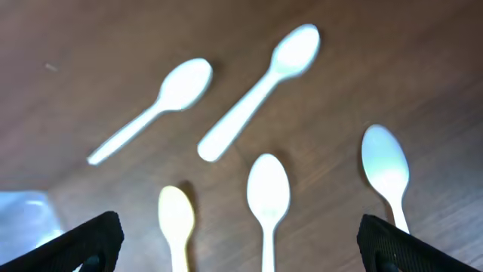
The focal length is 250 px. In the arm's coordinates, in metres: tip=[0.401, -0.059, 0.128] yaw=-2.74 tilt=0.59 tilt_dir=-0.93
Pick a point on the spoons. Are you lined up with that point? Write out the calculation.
Spoons: pixel (269, 188)
Where the gripper would land: (262, 193)
Error right in the image ≈ 0.006 m
Error up in the image ≈ 0.004 m
Image right, in the arm's axes = (cos(yaw), sin(yaw)) = (cos(-2.74), sin(-2.74)) = (-0.920, -0.391)
Image up, in the arm's axes = (-sin(yaw), cos(yaw)) = (0.391, -0.920)
Move = error right × image right + error up × image up = 0.006 × (-0.920, -0.391) + 0.004 × (0.391, -0.920) = (-0.004, -0.006) m
New position = tip + move = (0.401, -0.059) + (-0.004, -0.006) = (0.397, -0.065) m
Length of the move = √((-0.004)² + (-0.006)²) = 0.007 m
Lined up (within 0.02 m)? 0.007 < 0.02, so yes
